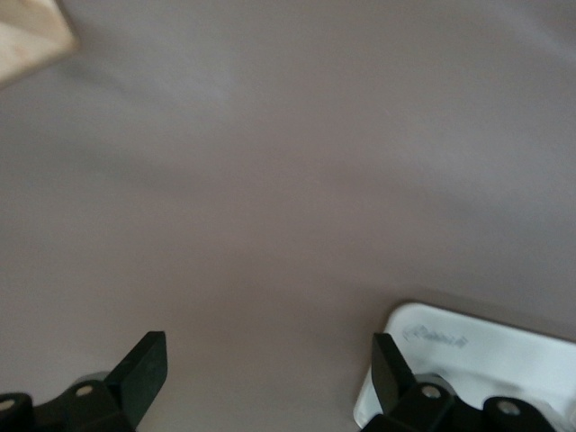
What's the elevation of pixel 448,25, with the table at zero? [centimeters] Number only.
0.0
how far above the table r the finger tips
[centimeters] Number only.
29.5
